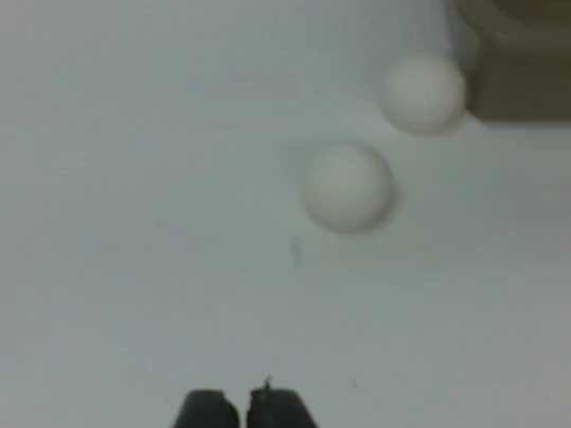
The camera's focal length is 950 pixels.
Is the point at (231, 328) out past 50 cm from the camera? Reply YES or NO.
NO
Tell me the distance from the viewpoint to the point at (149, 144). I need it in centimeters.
roughly 43.0 cm
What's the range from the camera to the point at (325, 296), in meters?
roughly 0.398 m
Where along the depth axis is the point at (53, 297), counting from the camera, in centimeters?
roughly 38.1 cm
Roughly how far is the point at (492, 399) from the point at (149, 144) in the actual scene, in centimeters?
roughly 18.3 cm
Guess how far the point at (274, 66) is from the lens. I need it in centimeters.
roughly 46.7 cm
